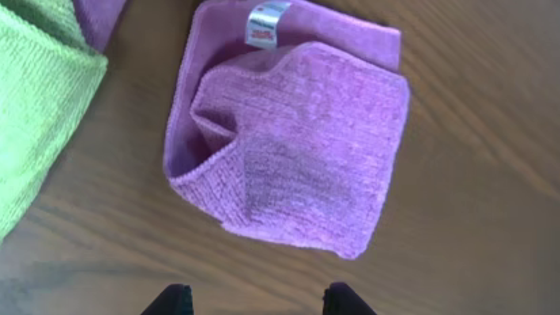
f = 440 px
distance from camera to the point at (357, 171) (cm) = 31.2
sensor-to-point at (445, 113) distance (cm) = 39.7
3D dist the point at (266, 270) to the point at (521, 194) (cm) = 30.1
